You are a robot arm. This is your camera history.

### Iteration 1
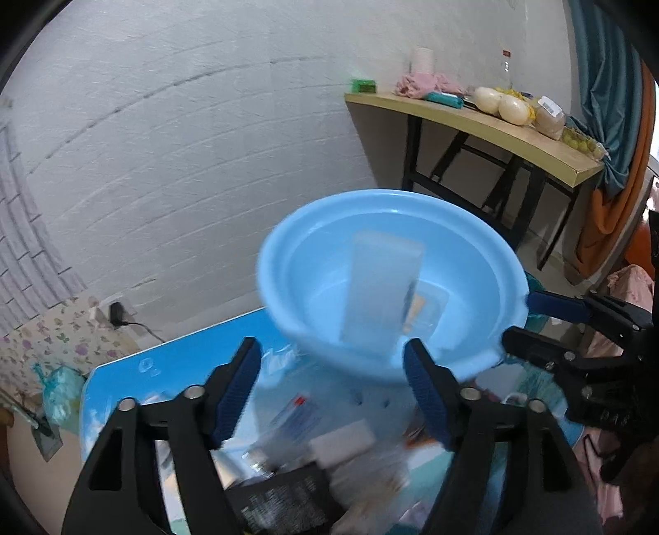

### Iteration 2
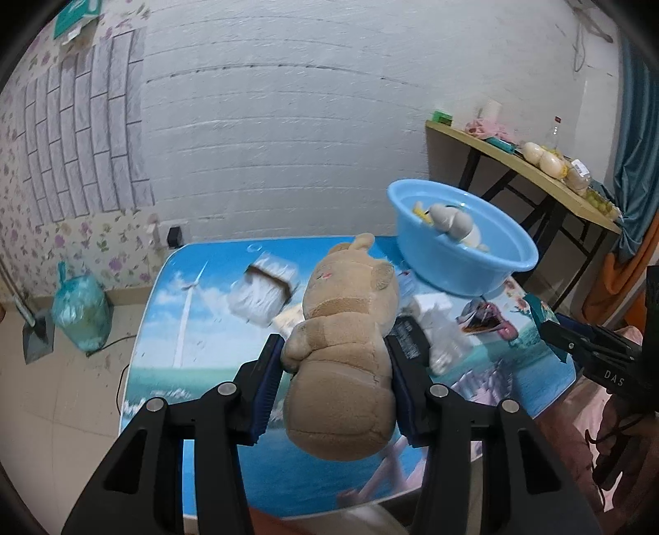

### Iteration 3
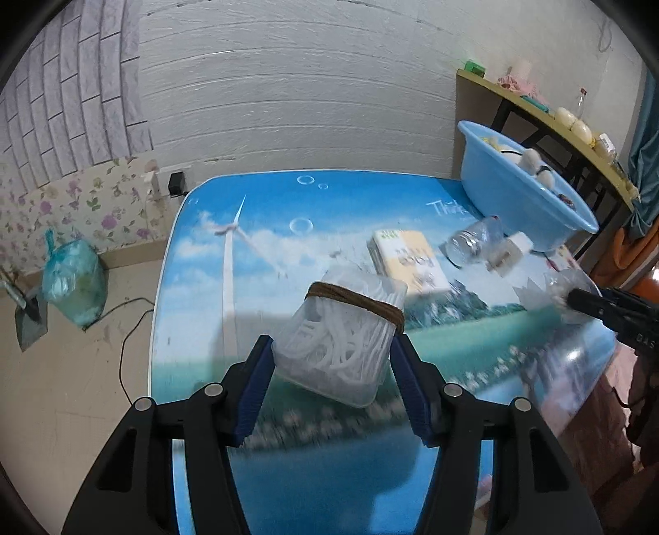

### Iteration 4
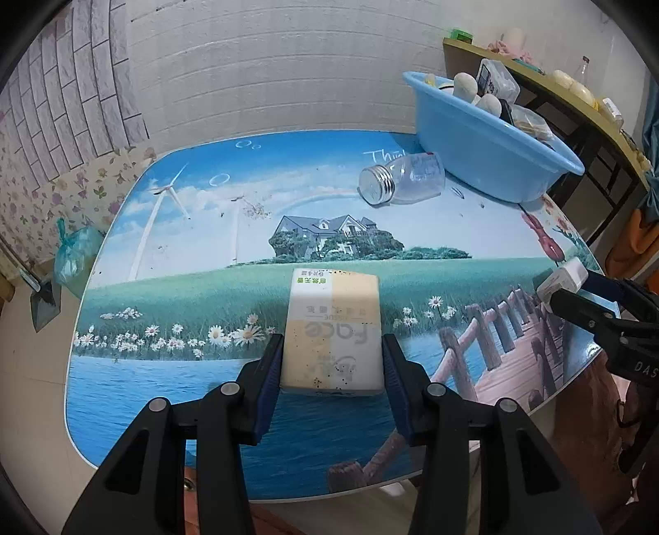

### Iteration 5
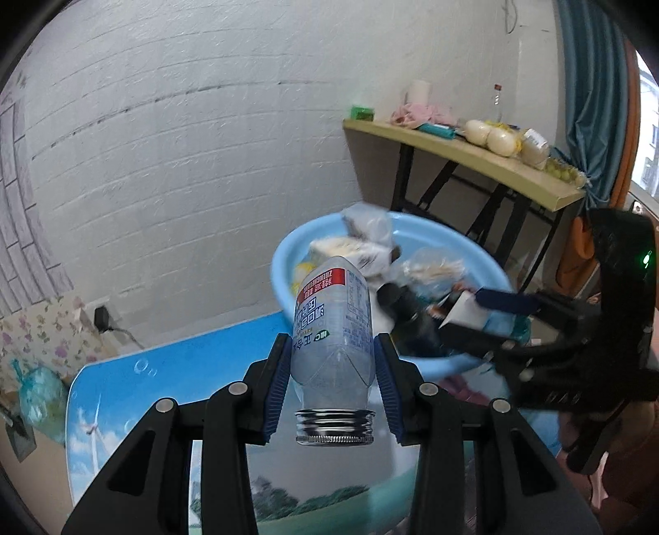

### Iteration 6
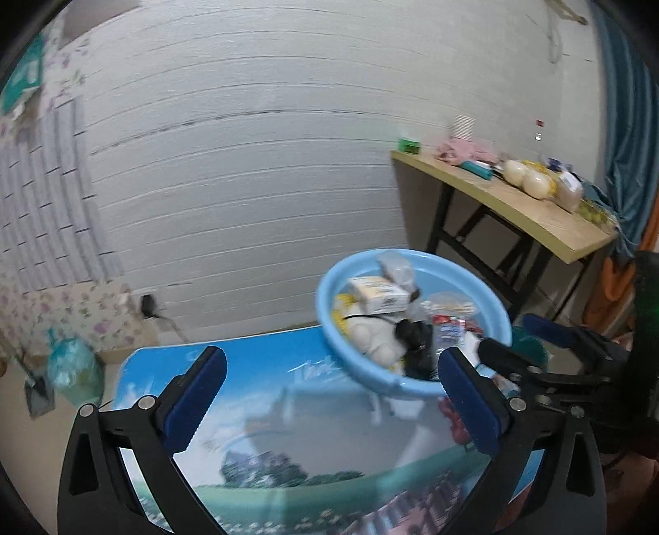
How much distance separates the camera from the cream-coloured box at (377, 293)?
9.9 in

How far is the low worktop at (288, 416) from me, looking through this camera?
10.3 in

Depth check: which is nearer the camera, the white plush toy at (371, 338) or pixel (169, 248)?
the white plush toy at (371, 338)

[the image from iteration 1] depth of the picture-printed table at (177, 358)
9.8 in

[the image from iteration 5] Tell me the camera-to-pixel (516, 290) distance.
47.5 in

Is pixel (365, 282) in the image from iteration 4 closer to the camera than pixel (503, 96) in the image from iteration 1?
yes

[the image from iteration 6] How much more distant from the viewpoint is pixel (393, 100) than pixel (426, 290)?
7.6 in

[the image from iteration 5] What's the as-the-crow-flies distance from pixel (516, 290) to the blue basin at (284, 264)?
59.2 in

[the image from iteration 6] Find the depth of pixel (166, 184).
20.8 in

